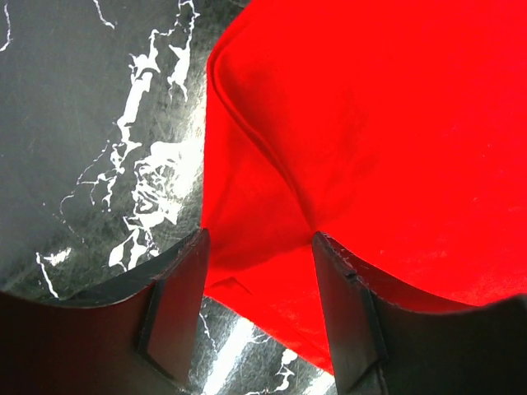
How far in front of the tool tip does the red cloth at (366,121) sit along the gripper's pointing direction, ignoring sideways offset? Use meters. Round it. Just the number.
0.03
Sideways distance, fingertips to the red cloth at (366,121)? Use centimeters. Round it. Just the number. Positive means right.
5
